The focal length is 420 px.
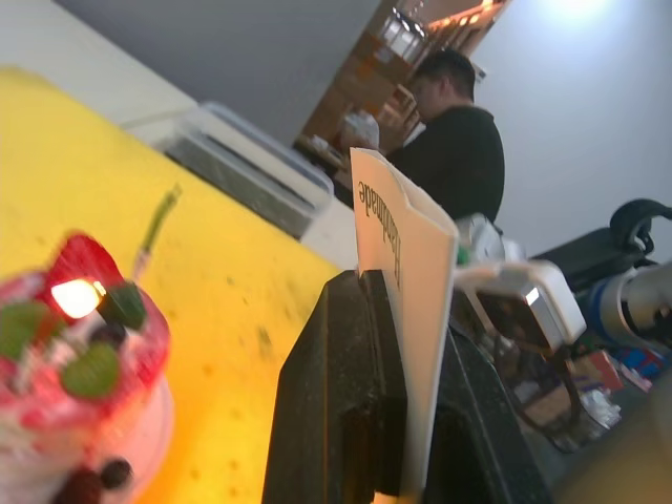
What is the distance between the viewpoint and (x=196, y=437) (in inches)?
9.65

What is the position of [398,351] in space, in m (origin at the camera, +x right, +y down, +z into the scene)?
(0.009, 0.015, 0.063)

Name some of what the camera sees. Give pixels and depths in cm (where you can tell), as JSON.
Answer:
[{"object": "small bright glow", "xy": [77, 296], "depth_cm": 17.3}, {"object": "green candle", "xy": [158, 223]}, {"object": "person", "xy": [454, 146]}]

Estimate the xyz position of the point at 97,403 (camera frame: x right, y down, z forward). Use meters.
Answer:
(-0.094, 0.058, 0.159)

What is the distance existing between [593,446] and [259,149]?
19.91 inches

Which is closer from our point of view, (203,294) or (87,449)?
(87,449)

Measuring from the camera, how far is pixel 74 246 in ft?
0.610

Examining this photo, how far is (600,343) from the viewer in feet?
1.145

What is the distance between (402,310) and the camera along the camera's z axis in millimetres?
63

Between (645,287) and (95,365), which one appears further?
(645,287)

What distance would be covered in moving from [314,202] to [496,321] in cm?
36.8

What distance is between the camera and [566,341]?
23.7 cm

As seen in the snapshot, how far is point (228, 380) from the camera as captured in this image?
11.42 inches

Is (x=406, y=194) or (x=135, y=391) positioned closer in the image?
(x=406, y=194)

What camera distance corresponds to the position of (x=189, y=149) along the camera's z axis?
0.470 m

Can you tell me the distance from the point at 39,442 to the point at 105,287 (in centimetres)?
6.3

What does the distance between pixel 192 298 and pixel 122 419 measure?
0.161 m

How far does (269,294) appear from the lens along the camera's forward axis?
1.282 feet
